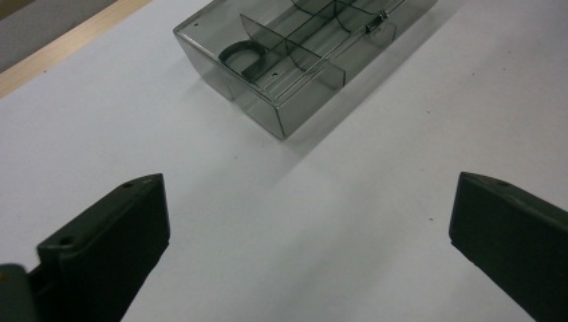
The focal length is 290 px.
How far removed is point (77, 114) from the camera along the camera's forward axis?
27.4cm

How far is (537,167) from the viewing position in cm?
17.4

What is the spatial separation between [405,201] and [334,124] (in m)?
0.074

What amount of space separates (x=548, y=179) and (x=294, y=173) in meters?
0.152

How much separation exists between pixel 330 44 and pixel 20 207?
0.941 ft

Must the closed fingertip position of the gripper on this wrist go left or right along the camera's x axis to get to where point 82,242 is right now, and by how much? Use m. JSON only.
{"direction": "left", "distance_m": 0.049}

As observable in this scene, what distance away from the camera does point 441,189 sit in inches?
7.00

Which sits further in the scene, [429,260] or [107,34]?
[107,34]

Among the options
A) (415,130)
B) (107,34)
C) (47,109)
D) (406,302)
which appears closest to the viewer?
(406,302)

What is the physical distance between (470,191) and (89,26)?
48.3cm

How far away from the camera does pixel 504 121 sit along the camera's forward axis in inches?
7.57

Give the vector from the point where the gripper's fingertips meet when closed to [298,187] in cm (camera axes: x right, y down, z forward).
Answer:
(0.0, 1.0, 8.2)

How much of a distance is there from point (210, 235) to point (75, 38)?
365mm

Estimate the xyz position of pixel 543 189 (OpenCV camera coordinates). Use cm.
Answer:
(15.0, 1.6, 16.7)

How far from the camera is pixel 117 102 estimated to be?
10.68 inches

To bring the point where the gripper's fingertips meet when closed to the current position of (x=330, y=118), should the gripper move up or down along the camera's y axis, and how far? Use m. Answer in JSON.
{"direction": "up", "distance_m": 0.039}

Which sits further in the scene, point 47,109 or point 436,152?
point 47,109

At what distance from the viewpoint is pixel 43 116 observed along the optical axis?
0.281 meters

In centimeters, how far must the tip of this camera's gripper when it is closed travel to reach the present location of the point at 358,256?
7.9

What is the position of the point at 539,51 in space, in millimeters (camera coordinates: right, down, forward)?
(189, -81, 214)

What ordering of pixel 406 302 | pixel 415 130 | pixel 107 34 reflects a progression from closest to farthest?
1. pixel 406 302
2. pixel 415 130
3. pixel 107 34

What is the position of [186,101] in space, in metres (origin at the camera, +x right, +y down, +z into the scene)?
(-0.085, -0.053, 0.256)

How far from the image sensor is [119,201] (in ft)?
0.233

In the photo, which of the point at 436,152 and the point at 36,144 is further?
the point at 36,144

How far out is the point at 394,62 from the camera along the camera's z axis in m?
0.234

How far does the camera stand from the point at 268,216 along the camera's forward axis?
0.621ft

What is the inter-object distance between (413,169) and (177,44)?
0.256m
